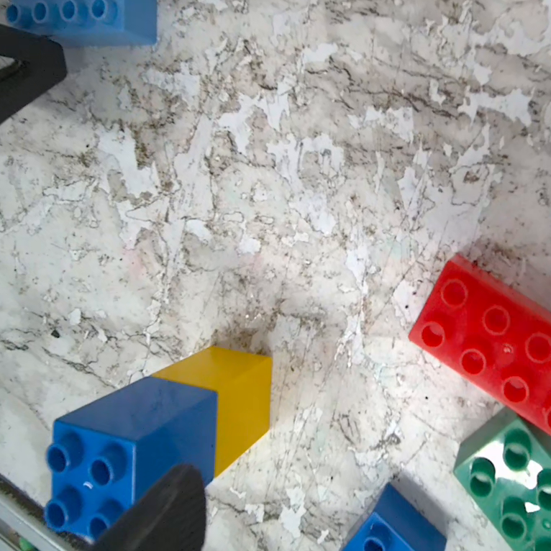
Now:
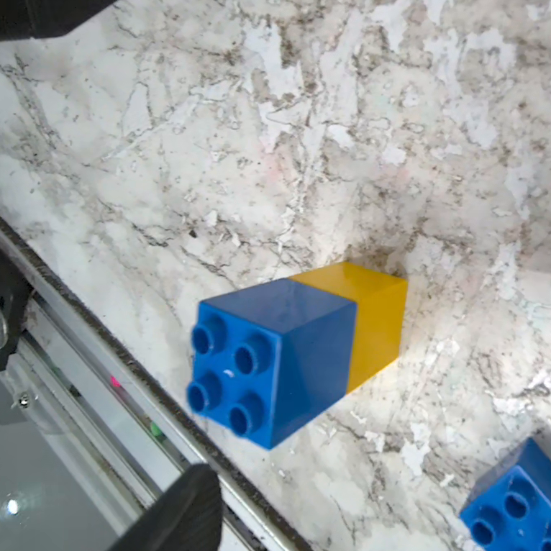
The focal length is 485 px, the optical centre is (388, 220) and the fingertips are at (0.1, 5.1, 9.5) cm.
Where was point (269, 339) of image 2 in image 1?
[124, 447]
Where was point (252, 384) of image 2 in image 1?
[111, 492]
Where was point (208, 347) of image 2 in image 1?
[65, 464]
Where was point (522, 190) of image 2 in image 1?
[361, 268]
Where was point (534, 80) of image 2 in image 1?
[360, 177]
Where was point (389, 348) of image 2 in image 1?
[259, 423]
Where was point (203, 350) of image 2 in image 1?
[60, 468]
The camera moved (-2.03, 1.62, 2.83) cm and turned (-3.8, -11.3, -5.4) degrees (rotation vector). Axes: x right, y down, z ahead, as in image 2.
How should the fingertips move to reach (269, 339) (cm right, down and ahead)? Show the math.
In image 1: (124, 447)
Lens distortion: small
Without the rotation = (124, 447) rotated by (3.8, 11.3, 5.4) degrees = (226, 374)
Shift in x = 226 - 269 = -43 px
Pixels from centre = 226 - 388 = -162 px
Depth = (focal length * move right - pixels from centre * move ahead) / shift = (485 * (-2.03) - (-162) * 2.83) / (-43) = (-984.55 - (-458.46)) / (-43) = -526.09 / (-43) = 12.2 cm
Right of the camera: about -3.0 cm
Down from the camera: about 2.8 cm
From the fingertips = (right, down, depth) - fingertips = (-3.0, 2.8, 12.2) - (0.1, 5.1, 9.5) = (-3.1, -2.3, 2.7) cm
Is that point where the fingertips would close? no
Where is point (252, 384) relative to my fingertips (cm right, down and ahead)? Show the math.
In image 1: (111, 492)
Lens distortion: small
Without the rotation = (111, 492) rotated by (3.8, 11.3, 5.4) degrees = (213, 410)
Shift in x = 213 - 252 = -39 px
Pixels from centre = 213 - 388 = -175 px
Depth = (focal length * move right - pixels from centre * move ahead) / shift = (485 * (-2.03) - (-175) * 2.83) / (-39) = (-984.55 - (-495.25)) / (-39) = -489.3 / (-39) = 12.5 cm
Right of the camera: about -3.5 cm
Down from the camera: about 4.0 cm
From the fingertips = (right, down, depth) - fingertips = (-3.5, 4.0, 12.5) - (0.1, 5.1, 9.5) = (-3.6, -1.1, 3.0) cm
Is that point where the fingertips would close? no
